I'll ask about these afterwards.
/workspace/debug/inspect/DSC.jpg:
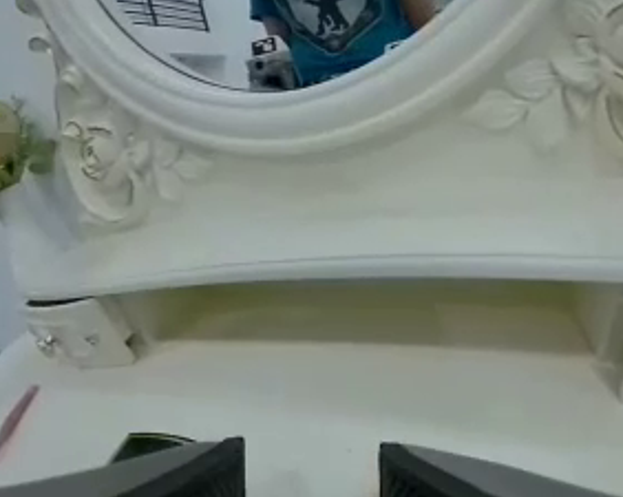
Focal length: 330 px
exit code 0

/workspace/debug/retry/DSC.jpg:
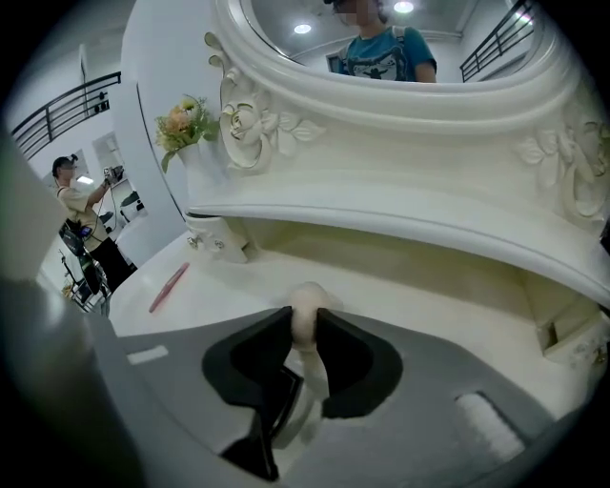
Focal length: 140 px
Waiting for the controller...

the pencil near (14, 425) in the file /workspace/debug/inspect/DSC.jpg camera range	0.23 m
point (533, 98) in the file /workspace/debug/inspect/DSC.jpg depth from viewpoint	0.20 m
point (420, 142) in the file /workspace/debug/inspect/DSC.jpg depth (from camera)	0.24 m
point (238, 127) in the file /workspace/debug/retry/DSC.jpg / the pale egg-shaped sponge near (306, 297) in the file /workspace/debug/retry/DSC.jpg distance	0.26 m
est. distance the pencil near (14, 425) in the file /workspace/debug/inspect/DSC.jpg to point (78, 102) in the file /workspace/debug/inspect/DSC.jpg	0.34 m
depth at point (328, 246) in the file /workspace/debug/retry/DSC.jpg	0.20 m
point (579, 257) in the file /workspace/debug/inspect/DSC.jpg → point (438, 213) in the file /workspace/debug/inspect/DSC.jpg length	0.10 m
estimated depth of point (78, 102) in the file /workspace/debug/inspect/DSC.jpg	0.32 m
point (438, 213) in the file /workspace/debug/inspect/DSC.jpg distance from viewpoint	0.22 m
